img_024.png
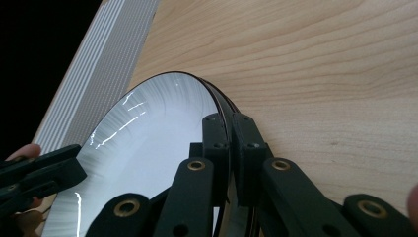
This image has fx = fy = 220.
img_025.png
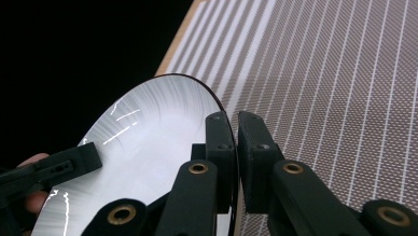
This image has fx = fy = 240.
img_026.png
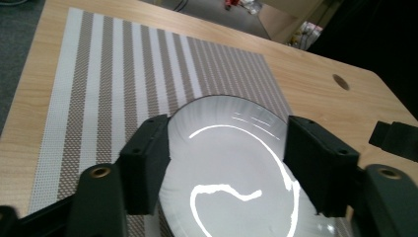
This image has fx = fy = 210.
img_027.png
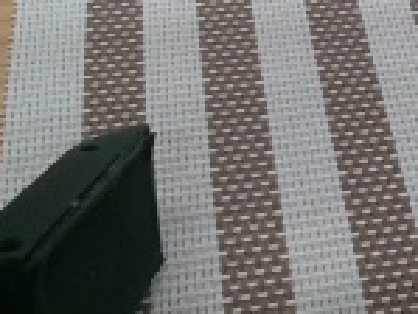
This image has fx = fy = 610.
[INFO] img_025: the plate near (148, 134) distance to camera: 7.5 inches.
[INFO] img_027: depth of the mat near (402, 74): 4.6 inches.
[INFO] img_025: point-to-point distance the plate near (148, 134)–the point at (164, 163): 1.3 inches.
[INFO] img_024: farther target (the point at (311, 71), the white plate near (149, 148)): The white plate near (149, 148).
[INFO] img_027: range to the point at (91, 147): 3.4 inches.
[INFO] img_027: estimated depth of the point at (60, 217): 2.8 inches.
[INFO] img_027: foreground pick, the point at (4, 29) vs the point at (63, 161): The point at (63, 161).
